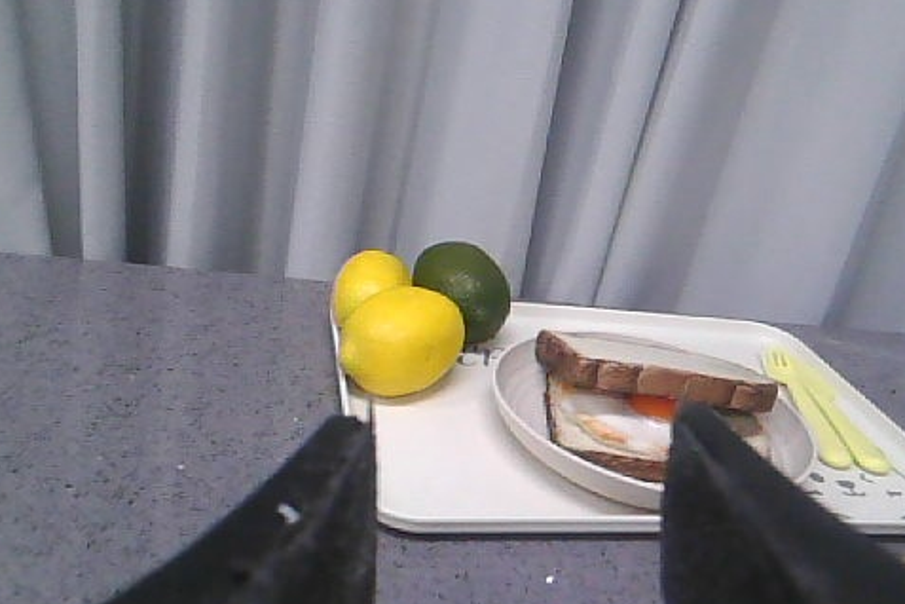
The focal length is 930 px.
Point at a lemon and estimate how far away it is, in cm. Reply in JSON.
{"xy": [405, 337], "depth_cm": 54.6}
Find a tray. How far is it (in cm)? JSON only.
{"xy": [454, 473], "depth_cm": 50.6}
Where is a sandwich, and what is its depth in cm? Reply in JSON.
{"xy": [615, 388], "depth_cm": 52.9}
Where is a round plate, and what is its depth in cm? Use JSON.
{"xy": [518, 380], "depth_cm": 61.3}
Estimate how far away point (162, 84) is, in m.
0.665
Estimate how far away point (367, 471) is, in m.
0.108
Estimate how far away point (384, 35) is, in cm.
67.5
